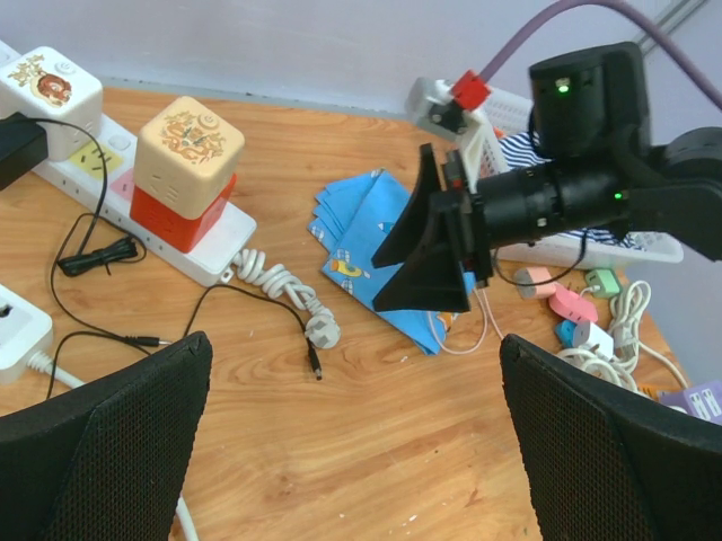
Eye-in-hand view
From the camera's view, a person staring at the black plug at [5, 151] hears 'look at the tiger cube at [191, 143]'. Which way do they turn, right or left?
right
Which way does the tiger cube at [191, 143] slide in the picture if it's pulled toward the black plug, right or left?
left
